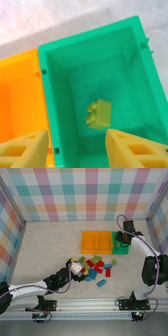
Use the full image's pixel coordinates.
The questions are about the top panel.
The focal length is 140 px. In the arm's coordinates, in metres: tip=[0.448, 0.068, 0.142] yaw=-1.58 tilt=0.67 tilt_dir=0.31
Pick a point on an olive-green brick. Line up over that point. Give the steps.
Olive-green brick: at (98, 114)
Spot straight below the gripper: (92, 123)
Gap right in the picture ≈ 0.009 m
Gap up in the picture ≈ 0.011 m
Picture right, in the arm's axes = (cos(yaw), sin(yaw)) = (cos(-1.58), sin(-1.58)) = (-0.009, -1.000)
Picture up, in the arm's axes = (-sin(yaw), cos(yaw)) = (1.000, -0.009)
Move = gap right * picture right + gap up * picture up = 0.009 * (-0.009, -1.000) + 0.011 * (1.000, -0.009) = (0.011, -0.009) m
Goal = tip + move = (0.448, 0.068) + (0.011, -0.009) = (0.459, 0.059) m
Length of the move = sqrt(0.011^2 + (-0.009)^2) = 0.014 m
Lined up already (within 0.02 m)? 0.014 < 0.02, so yes
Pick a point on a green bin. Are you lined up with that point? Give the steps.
Green bin: at (55, 105)
Spot straight below the gripper: (92, 123)
Gap right in the picture ≈ -0.036 m
Gap up in the picture ≈ 0.023 m
Picture right, in the arm's axes = (cos(yaw), sin(yaw)) = (cos(-1.58), sin(-1.58)) = (-0.009, -1.000)
Picture up, in the arm's axes = (-sin(yaw), cos(yaw)) = (1.000, -0.009)
Move = gap right * picture right + gap up * picture up = -0.036 * (-0.009, -1.000) + 0.023 * (1.000, -0.009) = (0.023, 0.036) m
Goal = tip + move = (0.448, 0.068) + (0.023, 0.036) = (0.471, 0.104) m
Length of the move = sqrt(0.023^2 + 0.036^2) = 0.043 m
Lined up (within 0.02 m)? 0.043 >= 0.02, so no
